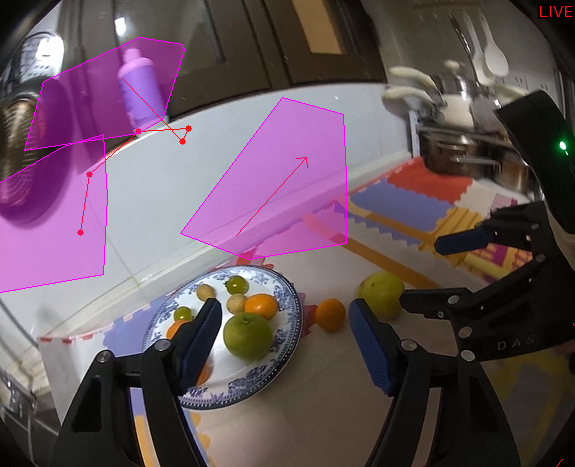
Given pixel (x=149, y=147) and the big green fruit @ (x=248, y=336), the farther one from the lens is pixel (x=149, y=147).
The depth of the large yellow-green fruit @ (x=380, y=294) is 18.6 centimetres.
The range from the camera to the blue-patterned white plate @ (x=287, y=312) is 23.5 centimetres.
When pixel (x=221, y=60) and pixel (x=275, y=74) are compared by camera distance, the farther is pixel (x=275, y=74).
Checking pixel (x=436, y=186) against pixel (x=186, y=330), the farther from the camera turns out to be pixel (x=436, y=186).
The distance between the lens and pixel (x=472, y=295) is 8.1 centimetres.
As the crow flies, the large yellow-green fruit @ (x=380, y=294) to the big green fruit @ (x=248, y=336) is 12.6 centimetres.
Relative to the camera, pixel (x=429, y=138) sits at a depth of 42.3 centimetres.
